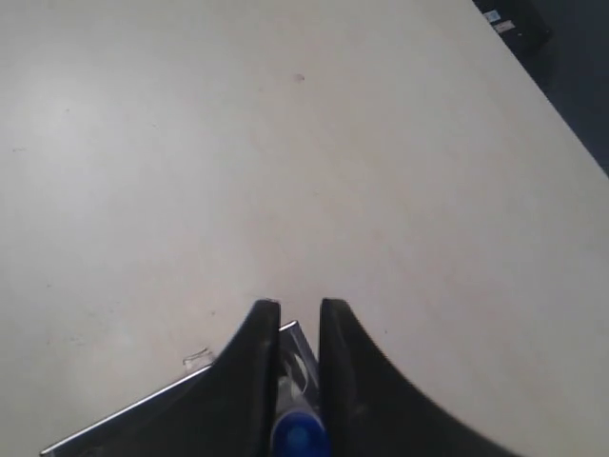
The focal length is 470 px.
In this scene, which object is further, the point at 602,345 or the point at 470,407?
the point at 602,345

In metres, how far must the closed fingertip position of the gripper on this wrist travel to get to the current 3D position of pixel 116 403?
0.187

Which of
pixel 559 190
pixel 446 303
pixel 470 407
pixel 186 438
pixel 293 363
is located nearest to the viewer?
pixel 186 438

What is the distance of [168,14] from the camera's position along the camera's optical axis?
14.28 inches

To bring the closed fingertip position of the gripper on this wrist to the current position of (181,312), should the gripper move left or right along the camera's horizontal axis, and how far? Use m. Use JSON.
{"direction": "left", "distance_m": 0.073}

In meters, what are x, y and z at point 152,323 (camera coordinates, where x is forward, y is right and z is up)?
(0.277, -0.088, -0.067)

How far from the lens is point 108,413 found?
0.257 meters

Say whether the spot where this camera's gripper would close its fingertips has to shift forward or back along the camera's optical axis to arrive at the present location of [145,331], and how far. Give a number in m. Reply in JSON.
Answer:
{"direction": "forward", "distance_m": 0.155}

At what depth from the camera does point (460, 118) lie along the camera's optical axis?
369mm

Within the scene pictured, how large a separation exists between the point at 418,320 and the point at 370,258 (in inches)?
1.95

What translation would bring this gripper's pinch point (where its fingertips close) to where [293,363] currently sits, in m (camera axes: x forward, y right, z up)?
(0.082, -0.004, -0.034)

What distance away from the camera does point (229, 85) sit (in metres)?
0.347

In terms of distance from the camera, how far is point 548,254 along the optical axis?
0.337 metres

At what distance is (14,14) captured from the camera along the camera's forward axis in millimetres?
342

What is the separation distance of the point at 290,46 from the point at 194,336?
0.230 metres

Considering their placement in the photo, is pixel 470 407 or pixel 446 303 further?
pixel 446 303

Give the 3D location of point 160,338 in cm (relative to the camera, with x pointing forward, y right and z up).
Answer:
(27.5, -8.3, -7.5)

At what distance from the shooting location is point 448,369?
0.296m

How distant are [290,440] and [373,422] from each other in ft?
0.104

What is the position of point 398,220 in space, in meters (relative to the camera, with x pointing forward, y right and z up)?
(0.328, 0.066, -0.008)

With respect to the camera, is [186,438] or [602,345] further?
[602,345]

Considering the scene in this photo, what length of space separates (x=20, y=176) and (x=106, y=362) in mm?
129

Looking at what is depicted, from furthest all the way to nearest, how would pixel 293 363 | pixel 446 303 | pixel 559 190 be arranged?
pixel 559 190 → pixel 446 303 → pixel 293 363

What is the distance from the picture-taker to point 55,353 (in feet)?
0.864

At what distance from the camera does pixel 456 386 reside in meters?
0.293

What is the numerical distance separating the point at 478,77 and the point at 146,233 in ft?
0.940
